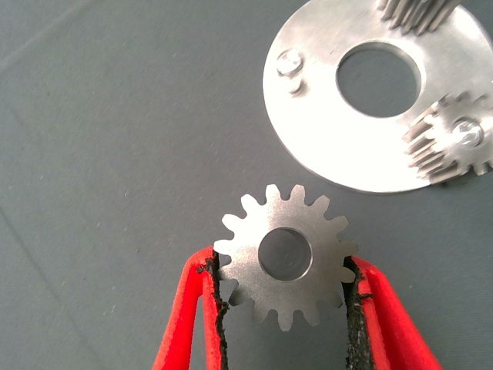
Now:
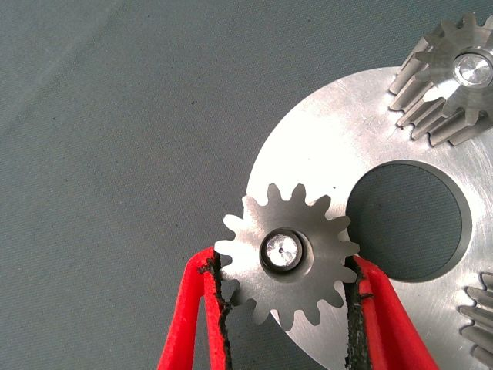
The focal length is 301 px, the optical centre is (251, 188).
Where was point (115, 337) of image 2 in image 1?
[160, 139]
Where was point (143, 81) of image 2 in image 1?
out of view
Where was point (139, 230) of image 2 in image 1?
[188, 72]
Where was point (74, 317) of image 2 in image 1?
[132, 123]
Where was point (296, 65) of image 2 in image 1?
out of view
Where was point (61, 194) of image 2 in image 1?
[134, 43]
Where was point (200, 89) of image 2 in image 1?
out of view
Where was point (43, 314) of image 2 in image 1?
[110, 120]
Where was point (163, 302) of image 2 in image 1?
[199, 119]
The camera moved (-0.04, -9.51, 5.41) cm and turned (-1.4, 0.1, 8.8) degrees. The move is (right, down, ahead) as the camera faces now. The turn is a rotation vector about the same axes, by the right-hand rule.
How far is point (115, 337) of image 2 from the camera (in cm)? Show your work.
In image 1: (160, 139)
Lens distortion: small
With the camera's turn undone = (160, 139) rotated by (1.4, -0.1, -8.8) degrees = (152, 146)
Disparity in y = 146 − 337 = -191 px
Pixels from centre = 146 − 188 = -42 px
Depth = (focal length × move down − pixels from centre × move ahead) / disparity = (301 × (-9.51) − (-42) × 5.41) / (-191) = (-2862.51 − (-227.22)) / (-191) = -2635.29 / (-191) = 13.8 cm
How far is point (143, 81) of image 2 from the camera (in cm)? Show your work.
In image 1: out of view, so can't triangulate
Estimated depth ≈ 15.6 cm
